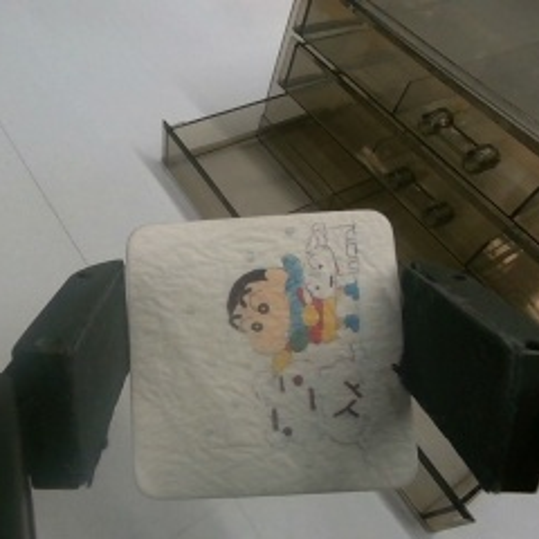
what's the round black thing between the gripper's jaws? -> it's not round or black, it's a white square with rounded corners.
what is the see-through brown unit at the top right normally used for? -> storing small things
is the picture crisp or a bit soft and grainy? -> a bit soft and grainy
How far into the scene is the white square card at (268, 355), counting from the camera? -> Roughly 3.4 in.
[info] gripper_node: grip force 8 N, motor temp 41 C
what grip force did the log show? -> 8 N
Quick check: width of the white square card at (268, 355)? -> Roughly 1.9 in.
